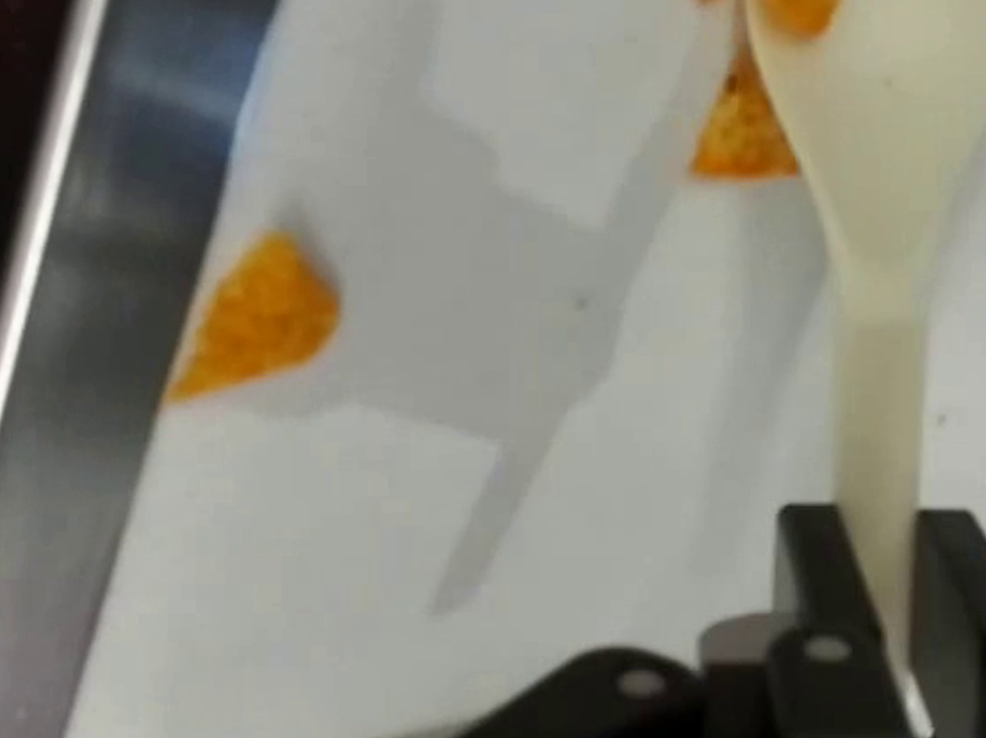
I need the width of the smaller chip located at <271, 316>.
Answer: 1.2 centimeters
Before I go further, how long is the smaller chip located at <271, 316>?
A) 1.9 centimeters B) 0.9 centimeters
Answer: A) 1.9 centimeters
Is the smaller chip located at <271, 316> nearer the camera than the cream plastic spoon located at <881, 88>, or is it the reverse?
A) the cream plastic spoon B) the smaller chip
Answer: B) the smaller chip
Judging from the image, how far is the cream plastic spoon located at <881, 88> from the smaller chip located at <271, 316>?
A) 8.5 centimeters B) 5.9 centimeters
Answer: A) 8.5 centimeters
